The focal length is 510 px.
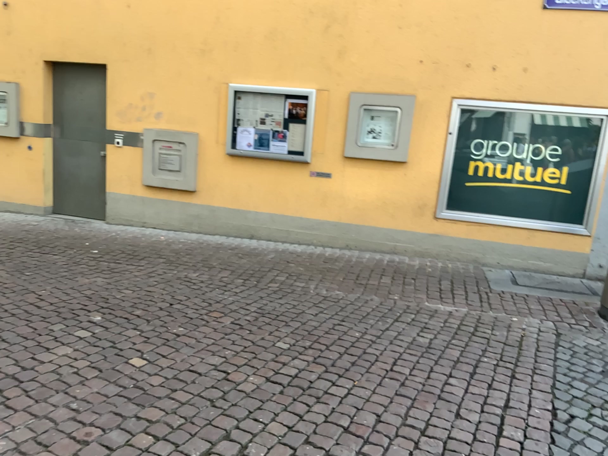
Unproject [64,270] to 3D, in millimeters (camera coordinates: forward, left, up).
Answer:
(4422, 2053, -371)

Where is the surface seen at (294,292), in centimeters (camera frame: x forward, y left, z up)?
(425, 4, -54)

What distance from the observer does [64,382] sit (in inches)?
101

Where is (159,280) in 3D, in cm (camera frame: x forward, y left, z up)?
(436, 121, -45)

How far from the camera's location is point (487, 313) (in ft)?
13.1

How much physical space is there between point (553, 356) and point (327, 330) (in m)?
1.46

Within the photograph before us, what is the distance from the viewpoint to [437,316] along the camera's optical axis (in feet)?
12.7

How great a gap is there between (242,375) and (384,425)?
83 centimetres

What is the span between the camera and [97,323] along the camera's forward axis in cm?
333

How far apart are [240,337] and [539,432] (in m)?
1.77

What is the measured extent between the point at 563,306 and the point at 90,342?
3.72m

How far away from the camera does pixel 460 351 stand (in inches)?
127

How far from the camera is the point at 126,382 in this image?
2609 mm

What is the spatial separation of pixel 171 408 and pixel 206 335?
2.94 feet

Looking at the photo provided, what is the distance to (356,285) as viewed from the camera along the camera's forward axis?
4547mm

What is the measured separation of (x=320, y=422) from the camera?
7.67ft

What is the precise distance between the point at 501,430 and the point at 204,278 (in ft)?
9.30

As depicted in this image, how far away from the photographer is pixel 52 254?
4.98 metres
